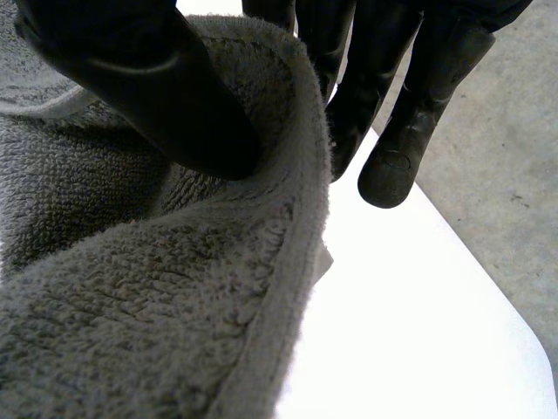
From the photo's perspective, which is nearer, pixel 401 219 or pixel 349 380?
pixel 349 380

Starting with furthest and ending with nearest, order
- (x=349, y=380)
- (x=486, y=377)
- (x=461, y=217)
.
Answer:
1. (x=461, y=217)
2. (x=486, y=377)
3. (x=349, y=380)

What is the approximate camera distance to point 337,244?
1.174ft

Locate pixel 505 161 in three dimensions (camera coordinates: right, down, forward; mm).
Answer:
(352, -69, 523)

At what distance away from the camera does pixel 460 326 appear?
42.3 centimetres

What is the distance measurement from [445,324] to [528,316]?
0.27m

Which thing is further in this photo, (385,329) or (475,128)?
(475,128)

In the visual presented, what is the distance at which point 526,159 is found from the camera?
1.664 ft

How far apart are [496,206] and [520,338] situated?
0.665 ft

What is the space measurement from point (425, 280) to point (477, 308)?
4.56 inches

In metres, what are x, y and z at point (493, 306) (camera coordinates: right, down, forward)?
(0.327, 0.150, 0.510)

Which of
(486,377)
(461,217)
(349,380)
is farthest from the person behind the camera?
(461,217)

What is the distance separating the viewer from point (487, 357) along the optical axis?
1.398ft

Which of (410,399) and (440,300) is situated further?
(440,300)

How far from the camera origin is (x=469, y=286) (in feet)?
1.62

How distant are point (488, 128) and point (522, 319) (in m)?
0.32

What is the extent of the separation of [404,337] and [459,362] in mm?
95

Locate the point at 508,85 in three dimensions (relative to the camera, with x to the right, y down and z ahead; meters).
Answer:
(0.339, -0.176, 0.495)

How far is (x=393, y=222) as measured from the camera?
1.496ft

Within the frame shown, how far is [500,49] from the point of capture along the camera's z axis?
49.0 centimetres

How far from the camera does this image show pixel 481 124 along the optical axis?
526 mm

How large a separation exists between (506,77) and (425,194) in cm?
21.0

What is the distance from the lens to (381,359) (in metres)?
0.31
